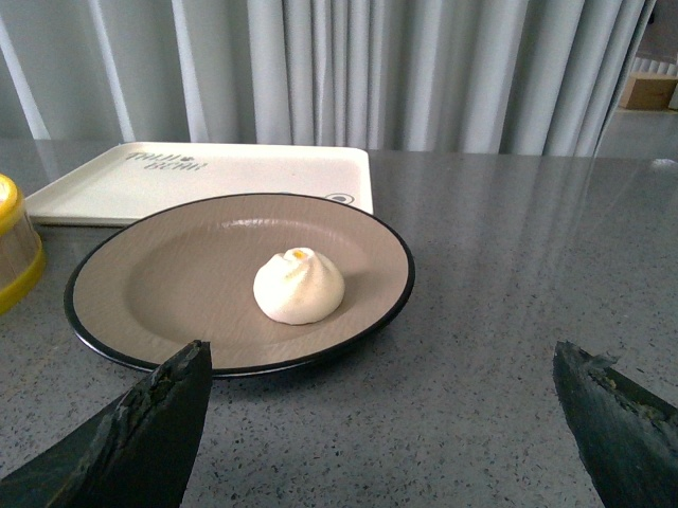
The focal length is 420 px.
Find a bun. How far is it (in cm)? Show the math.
Pixel: (300, 286)
Edges: (267, 316), (329, 259)
Apparent span = √((329 - 267)² + (316 - 259)²) = 84 px
Actual span ≈ 5.3 cm
Depth = focal length · actual span / apparent span = 420 · 5.3 / 84 = 26.5 cm
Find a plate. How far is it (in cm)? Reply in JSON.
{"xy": [159, 286], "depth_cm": 29.6}
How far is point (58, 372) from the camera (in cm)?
26.2
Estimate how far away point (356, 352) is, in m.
0.28
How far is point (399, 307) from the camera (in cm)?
24.3
